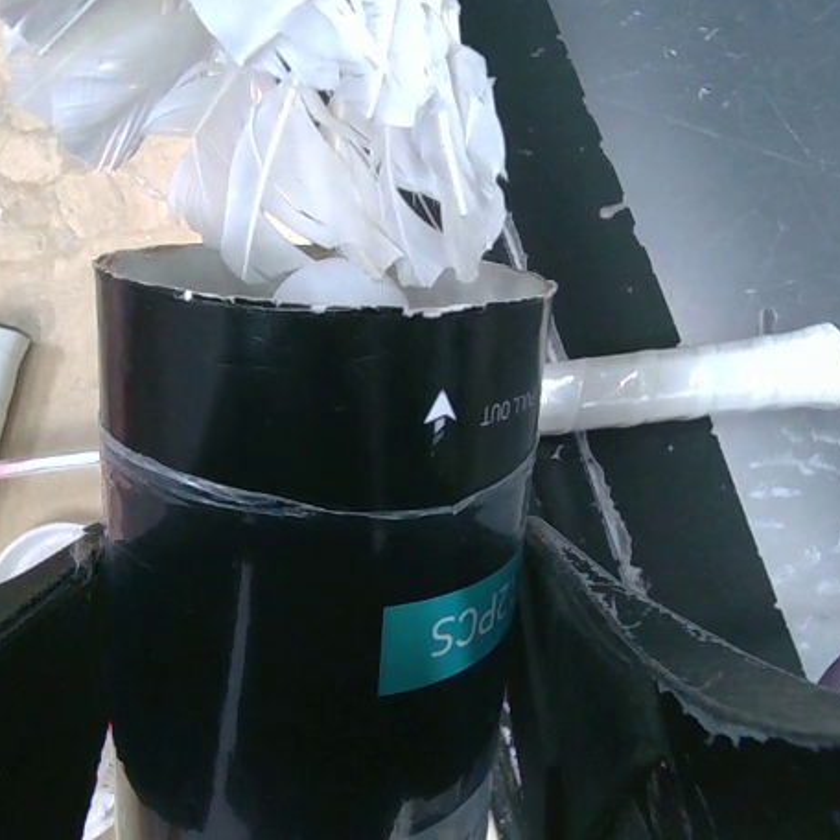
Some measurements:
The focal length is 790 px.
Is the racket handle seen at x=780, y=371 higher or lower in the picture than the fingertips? higher
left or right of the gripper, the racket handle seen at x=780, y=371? right
